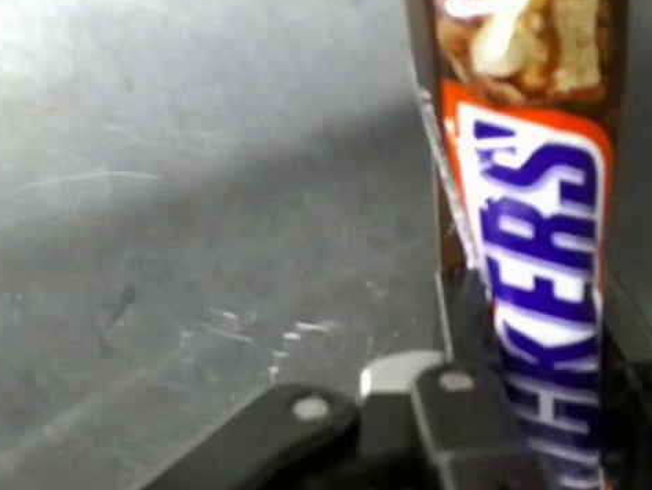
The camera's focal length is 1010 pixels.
Where in the image can you see the snack bar? 527,210
